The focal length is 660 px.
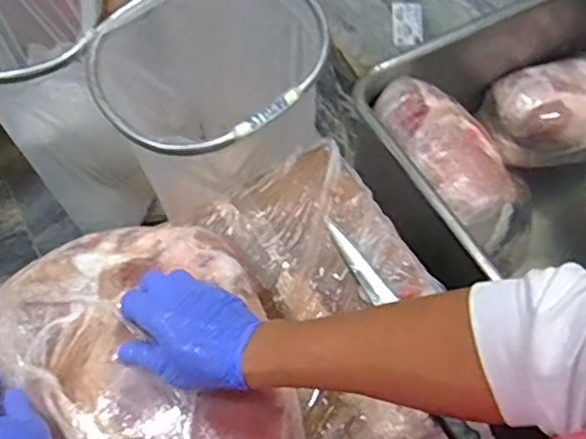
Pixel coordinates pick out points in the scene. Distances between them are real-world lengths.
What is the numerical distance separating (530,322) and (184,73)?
0.979m

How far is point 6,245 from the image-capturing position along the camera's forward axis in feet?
5.347

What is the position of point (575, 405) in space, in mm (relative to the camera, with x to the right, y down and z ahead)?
(171, 113, 398)

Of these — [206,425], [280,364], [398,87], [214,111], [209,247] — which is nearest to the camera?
[280,364]

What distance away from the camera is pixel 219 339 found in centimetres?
54.7

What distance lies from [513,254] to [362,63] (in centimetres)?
87.4

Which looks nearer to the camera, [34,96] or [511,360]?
[511,360]

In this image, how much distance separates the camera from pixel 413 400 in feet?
1.557

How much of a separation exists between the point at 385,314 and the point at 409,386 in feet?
0.179

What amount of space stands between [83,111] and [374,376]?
864 millimetres

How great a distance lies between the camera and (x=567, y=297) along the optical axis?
1.309 feet

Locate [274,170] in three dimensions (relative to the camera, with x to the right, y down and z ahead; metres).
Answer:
(-0.025, -0.065, 0.899)

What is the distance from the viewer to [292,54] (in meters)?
1.147

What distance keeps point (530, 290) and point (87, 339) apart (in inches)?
15.56

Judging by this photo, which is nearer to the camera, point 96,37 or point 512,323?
point 512,323

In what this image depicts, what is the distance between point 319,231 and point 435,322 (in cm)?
41.6

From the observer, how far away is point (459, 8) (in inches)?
78.51

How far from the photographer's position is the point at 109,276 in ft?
2.120

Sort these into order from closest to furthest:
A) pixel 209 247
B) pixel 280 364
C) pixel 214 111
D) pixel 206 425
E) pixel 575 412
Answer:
pixel 575 412
pixel 280 364
pixel 206 425
pixel 209 247
pixel 214 111

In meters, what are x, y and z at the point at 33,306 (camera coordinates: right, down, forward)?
(-0.247, 0.083, 0.615)

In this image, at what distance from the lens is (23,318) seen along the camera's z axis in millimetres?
611

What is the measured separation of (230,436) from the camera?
582 mm

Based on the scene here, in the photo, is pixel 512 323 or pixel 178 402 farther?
pixel 178 402
